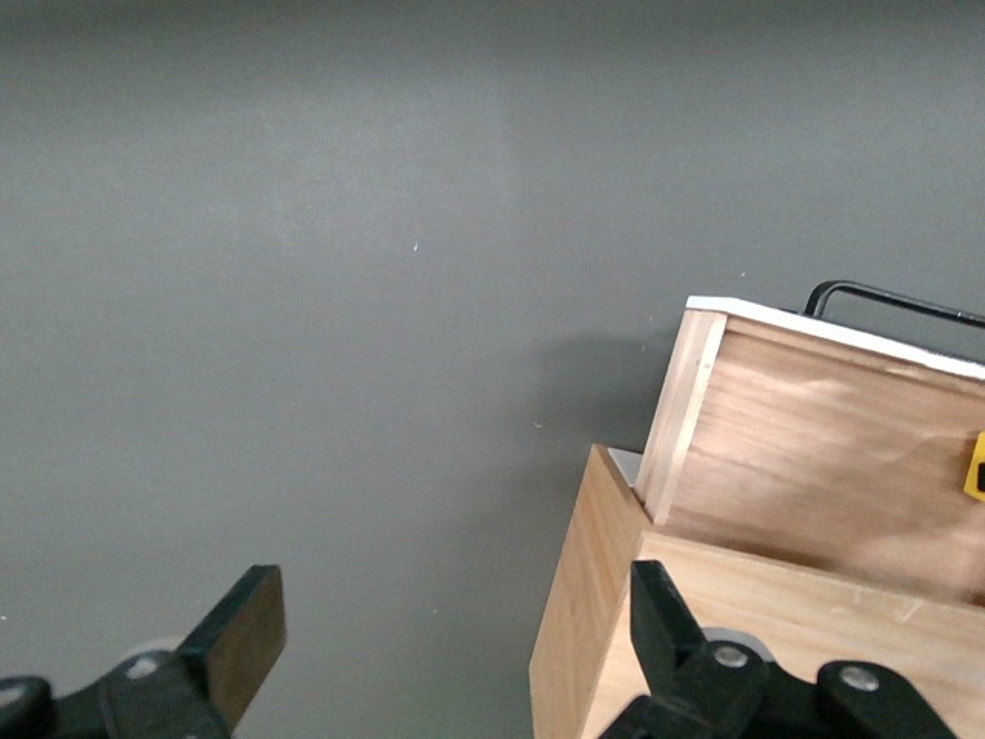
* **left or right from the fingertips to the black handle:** right
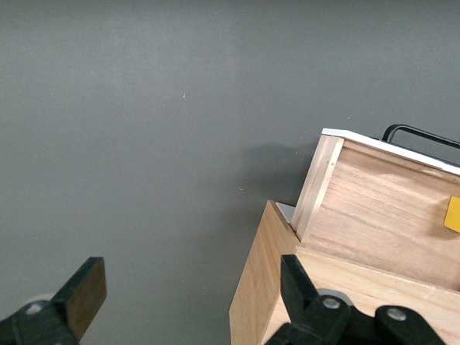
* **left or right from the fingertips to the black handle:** right
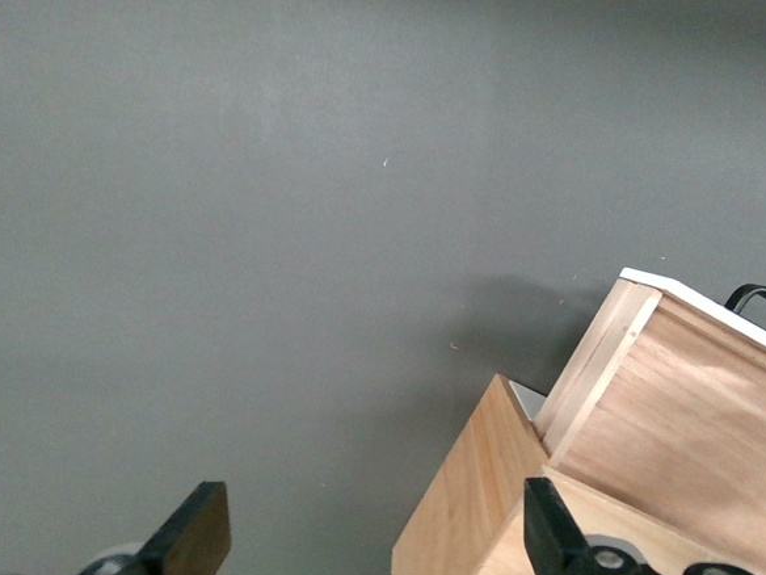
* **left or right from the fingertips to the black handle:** right
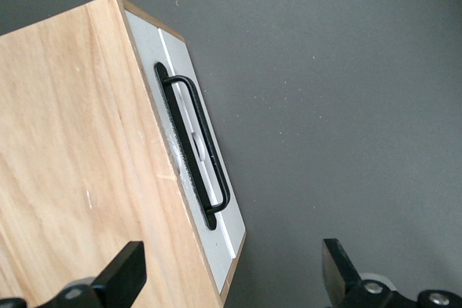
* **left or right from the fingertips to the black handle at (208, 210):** left
